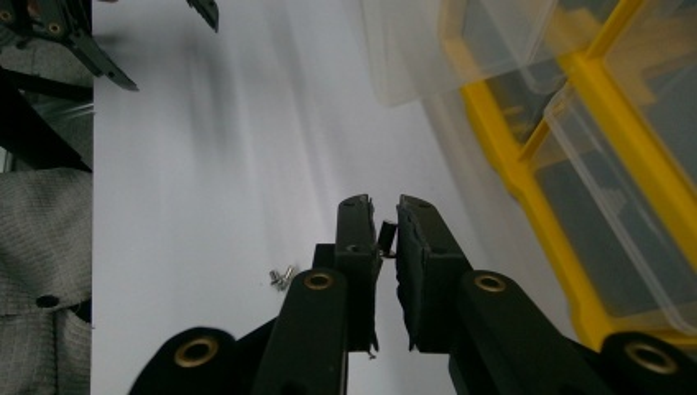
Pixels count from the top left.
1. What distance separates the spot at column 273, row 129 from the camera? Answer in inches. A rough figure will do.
12
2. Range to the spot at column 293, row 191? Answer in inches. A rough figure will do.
11
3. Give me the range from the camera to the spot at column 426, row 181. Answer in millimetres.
279
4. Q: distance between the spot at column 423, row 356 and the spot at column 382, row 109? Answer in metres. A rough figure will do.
0.20
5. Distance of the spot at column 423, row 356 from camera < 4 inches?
No
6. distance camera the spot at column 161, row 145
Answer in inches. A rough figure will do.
13
